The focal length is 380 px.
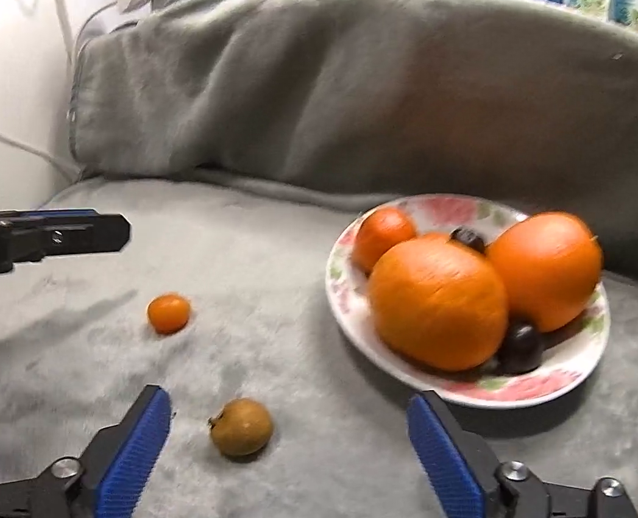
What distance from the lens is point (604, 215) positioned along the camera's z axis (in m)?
0.231

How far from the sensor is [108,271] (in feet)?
0.916

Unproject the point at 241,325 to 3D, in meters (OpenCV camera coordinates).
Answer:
(-0.048, 0.041, 0.226)

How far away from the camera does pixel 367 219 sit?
0.219 m

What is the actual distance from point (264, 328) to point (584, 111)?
0.873ft

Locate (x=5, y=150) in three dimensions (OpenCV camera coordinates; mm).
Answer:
(-391, -153, 340)

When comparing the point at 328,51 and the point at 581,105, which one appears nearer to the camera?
the point at 581,105

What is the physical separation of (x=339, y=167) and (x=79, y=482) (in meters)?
0.304

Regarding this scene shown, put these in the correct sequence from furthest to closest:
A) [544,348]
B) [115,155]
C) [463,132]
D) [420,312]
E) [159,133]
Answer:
[115,155] → [159,133] → [463,132] → [544,348] → [420,312]

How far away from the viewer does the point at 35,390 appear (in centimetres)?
18.2

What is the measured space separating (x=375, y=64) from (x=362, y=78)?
0.016m

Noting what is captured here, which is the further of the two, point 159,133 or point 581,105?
point 159,133

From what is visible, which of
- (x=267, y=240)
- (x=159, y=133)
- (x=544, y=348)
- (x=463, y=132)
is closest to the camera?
(x=544, y=348)

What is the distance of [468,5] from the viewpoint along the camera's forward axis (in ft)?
0.651

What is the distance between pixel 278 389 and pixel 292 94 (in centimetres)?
23.9

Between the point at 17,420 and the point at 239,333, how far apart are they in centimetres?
16.0

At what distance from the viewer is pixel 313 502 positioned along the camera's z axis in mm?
137

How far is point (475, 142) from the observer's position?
0.833 feet

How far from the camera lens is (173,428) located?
0.168 meters

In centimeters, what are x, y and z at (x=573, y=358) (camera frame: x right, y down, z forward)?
(13.7, 4.8, 16.1)

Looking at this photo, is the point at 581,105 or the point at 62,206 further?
the point at 62,206

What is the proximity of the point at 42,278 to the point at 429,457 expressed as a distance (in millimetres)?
346

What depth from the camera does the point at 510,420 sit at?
0.161 m
